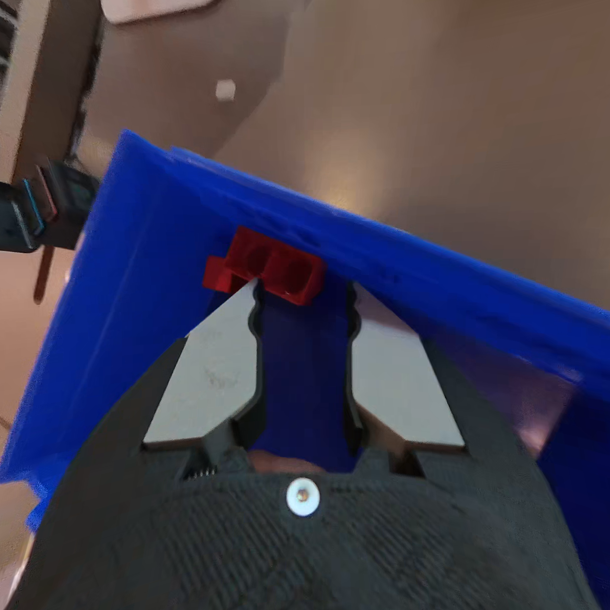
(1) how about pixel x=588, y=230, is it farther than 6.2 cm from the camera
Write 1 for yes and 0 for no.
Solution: 1
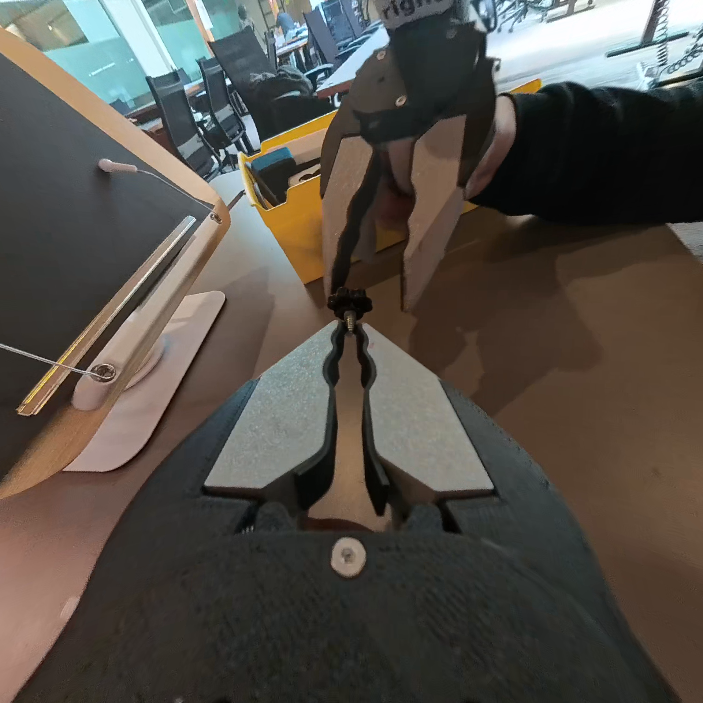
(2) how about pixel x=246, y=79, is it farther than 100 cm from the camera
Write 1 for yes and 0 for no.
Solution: 1
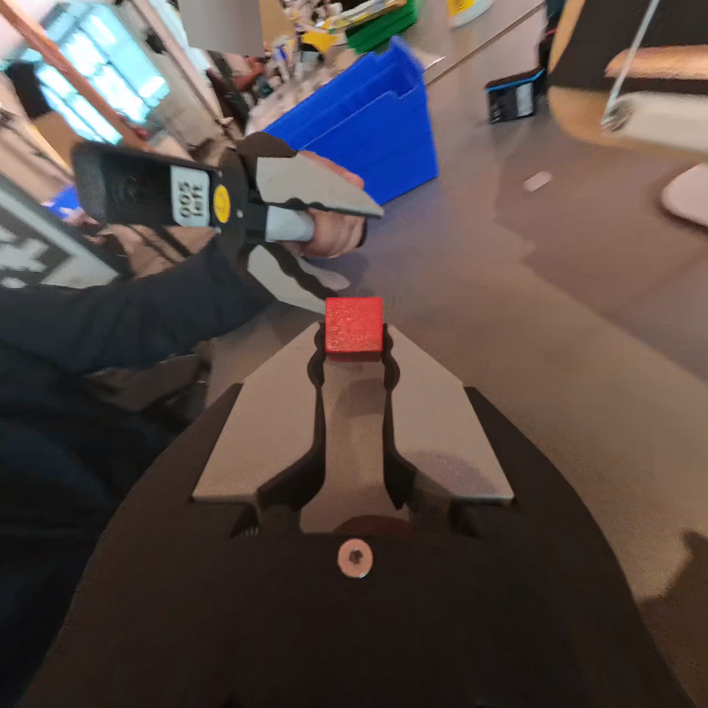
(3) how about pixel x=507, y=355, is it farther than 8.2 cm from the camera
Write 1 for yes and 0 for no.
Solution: 1
